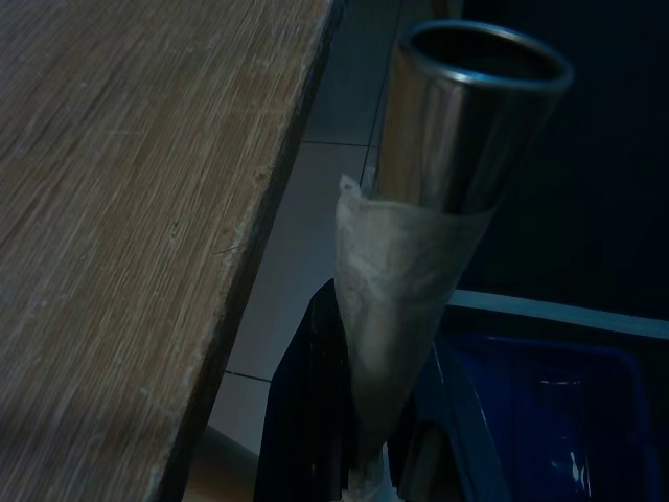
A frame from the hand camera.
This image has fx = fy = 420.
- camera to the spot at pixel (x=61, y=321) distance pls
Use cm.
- 10.9 cm
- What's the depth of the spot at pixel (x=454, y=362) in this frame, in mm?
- 73 mm
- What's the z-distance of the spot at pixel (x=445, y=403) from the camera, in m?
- 0.066 m
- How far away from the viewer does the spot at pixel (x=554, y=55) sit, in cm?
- 5.5 cm
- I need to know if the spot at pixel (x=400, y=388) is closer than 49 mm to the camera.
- no
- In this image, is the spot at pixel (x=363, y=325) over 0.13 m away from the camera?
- no
